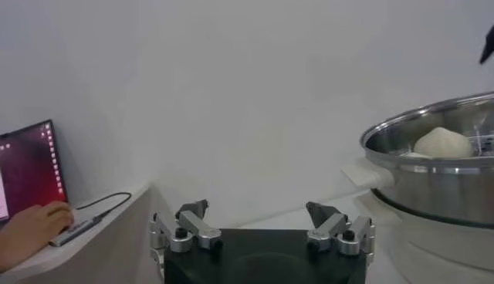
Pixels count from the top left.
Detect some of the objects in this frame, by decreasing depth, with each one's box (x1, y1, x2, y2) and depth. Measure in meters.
1. laptop: [0, 120, 68, 224]; 0.678 m
2. white steamed bun: [414, 127, 473, 158]; 0.384 m
3. metal steamer pot: [343, 92, 494, 228]; 0.247 m

